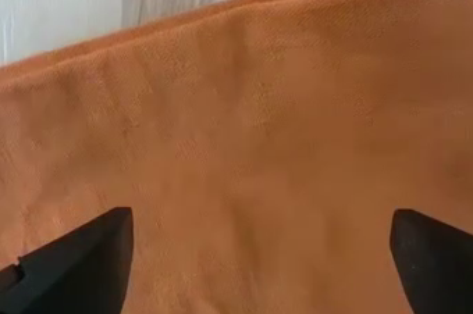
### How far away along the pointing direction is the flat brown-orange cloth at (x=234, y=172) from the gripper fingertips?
Something like 0.021 metres.

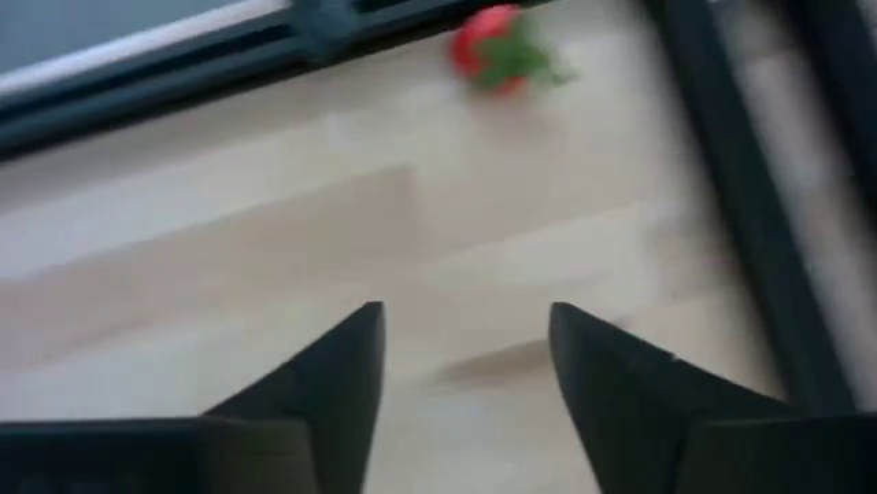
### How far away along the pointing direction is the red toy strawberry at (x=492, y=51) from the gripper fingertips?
Something like 0.086 metres.

